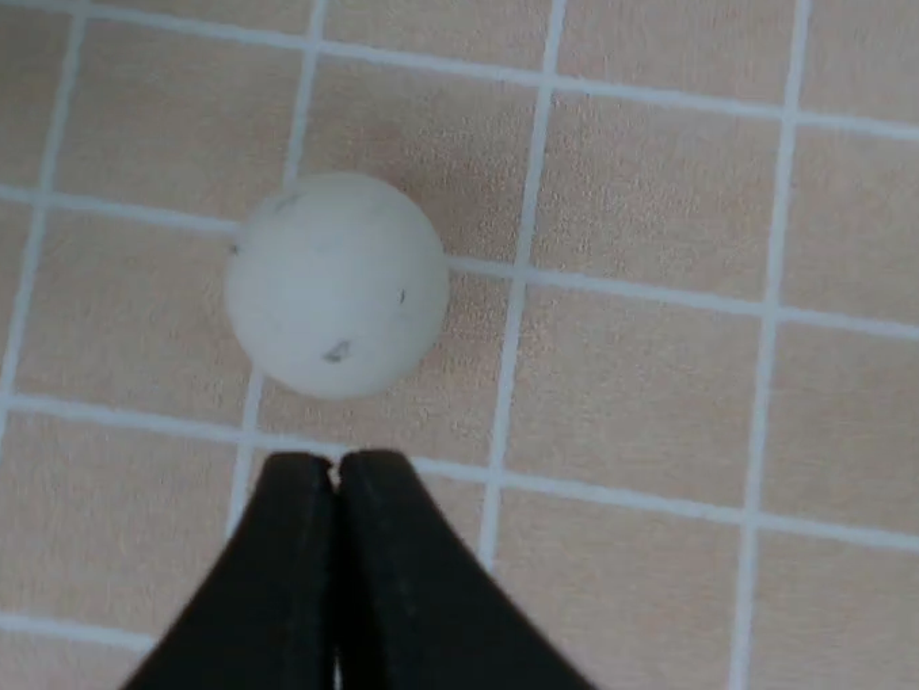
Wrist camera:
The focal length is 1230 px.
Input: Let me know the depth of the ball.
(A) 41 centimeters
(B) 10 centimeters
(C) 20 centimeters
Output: (C) 20 centimeters
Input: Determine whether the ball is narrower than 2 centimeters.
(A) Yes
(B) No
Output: (B) No
